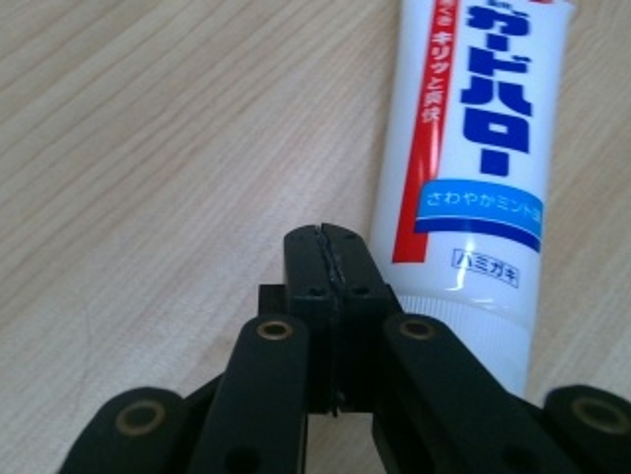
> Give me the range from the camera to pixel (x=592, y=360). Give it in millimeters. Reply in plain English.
Close to 129 mm.
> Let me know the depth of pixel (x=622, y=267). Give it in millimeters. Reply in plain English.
About 139 mm.
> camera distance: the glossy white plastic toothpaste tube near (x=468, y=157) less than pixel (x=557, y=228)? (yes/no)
yes
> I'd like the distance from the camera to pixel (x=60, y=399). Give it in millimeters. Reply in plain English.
It's 110 mm away.
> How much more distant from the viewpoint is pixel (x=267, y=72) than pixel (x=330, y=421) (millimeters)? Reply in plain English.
35 mm.
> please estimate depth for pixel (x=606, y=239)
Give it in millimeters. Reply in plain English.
Estimated at 141 mm.
